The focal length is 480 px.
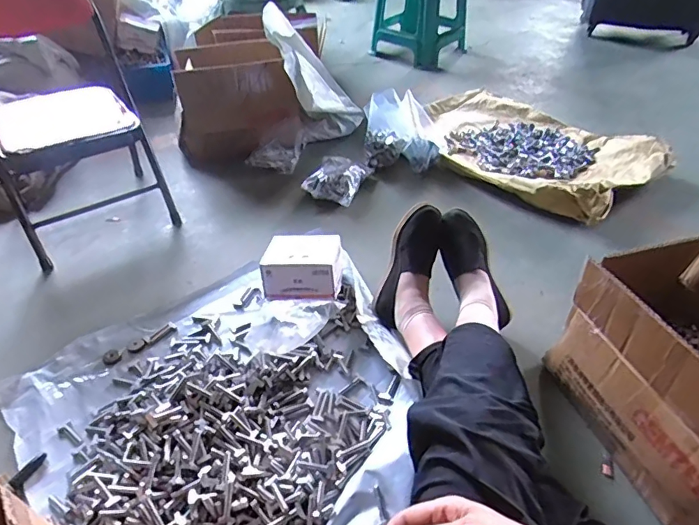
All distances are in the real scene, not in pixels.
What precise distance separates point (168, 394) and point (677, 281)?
0.853 metres

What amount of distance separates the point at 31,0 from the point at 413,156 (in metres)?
1.399

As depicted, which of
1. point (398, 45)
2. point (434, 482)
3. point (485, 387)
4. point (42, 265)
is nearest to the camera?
point (434, 482)

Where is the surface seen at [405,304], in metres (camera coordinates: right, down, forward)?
(0.103, 0.076, 0.873)

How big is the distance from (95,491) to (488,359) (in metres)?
0.591

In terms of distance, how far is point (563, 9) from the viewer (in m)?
2.332

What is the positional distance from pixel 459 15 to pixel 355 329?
163.9 cm

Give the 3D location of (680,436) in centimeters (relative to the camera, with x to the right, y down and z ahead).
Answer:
(42.6, 22.4, 61.5)

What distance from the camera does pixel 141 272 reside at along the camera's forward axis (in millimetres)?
1106

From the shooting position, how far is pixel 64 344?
94.9 cm

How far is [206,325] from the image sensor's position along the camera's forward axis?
0.957m

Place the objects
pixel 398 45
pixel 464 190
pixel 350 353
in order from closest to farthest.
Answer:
pixel 350 353 < pixel 464 190 < pixel 398 45

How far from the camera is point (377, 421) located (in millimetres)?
789

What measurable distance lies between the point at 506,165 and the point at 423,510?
1232mm

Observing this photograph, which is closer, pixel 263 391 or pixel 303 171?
pixel 263 391

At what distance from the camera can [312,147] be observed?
5.337 ft

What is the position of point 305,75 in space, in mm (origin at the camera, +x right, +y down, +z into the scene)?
(-125, -536, 1375)

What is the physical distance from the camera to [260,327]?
0.857m

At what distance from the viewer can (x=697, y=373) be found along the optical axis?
56.6cm

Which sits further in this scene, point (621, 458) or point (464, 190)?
point (464, 190)

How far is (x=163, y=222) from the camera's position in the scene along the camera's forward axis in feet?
4.068

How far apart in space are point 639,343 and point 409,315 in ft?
1.175

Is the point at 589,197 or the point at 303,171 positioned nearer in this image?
the point at 589,197
